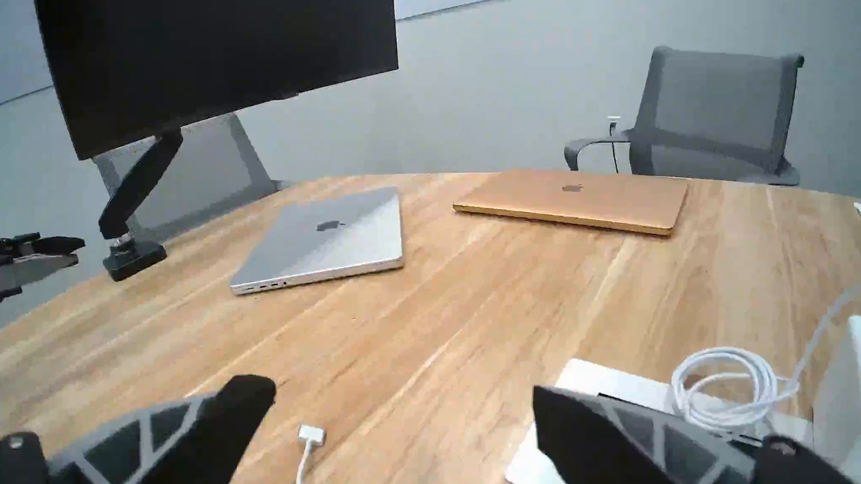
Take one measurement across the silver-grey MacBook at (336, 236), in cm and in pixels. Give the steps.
Physical size ≈ 21.9 cm
Opposite edges: (252, 251), (401, 226)
Size in pixels = sqrt((401 - 252)^2 + (251 - 226)^2) = 151 px
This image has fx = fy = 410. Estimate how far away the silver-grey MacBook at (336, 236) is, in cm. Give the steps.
Depth = focal length * physical size / size in pixels = 410 * 21.9 / 151 = 59.5 cm
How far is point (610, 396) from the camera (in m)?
0.273
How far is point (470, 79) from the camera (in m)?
2.450
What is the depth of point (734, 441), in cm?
21.2
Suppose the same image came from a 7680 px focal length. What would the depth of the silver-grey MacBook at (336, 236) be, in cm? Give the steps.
Depth = focal length * physical size / size in pixels = 7680 * 21.9 / 151 = 1113.9 cm
